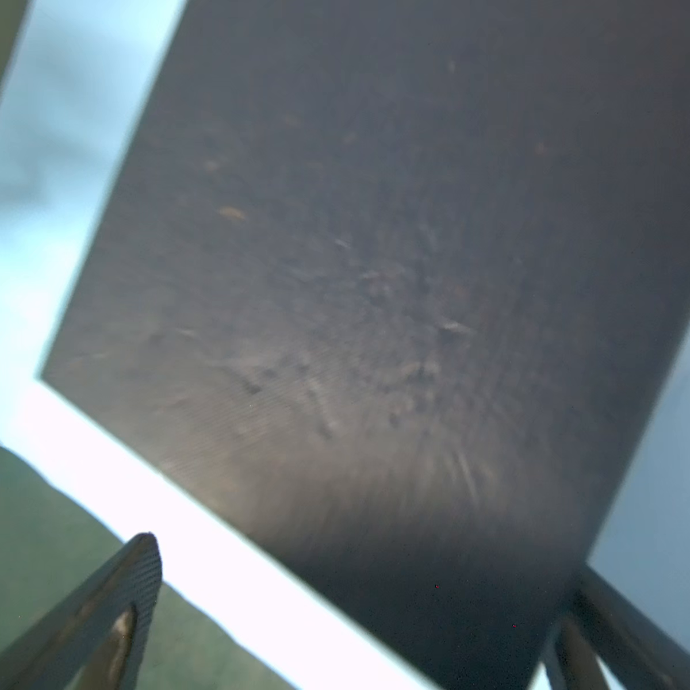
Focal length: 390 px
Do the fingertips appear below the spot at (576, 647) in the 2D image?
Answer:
no
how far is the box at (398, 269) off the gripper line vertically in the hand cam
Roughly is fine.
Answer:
up by 6 centimeters
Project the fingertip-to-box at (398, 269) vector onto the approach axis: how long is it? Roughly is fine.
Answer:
2 centimeters
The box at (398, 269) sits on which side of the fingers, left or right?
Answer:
right
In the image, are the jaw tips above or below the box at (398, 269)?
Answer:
below
